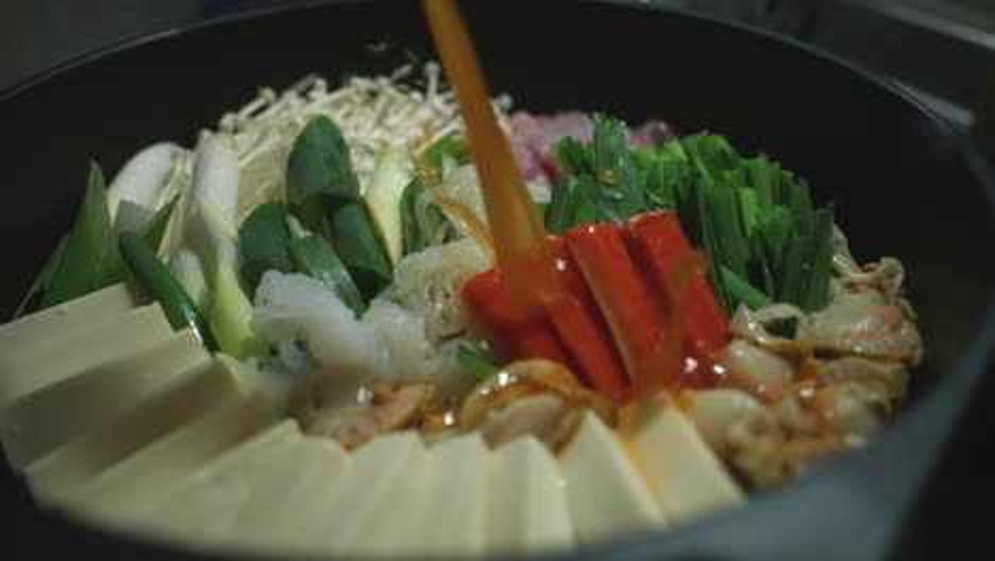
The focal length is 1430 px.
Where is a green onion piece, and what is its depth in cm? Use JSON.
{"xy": [336, 202], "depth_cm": 45.0}
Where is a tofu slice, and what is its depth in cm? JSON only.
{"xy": [132, 430], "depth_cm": 36.1}
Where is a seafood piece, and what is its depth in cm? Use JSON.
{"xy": [356, 417], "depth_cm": 37.4}
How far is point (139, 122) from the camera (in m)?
0.505
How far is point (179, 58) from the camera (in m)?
0.502
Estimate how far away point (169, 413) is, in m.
0.365
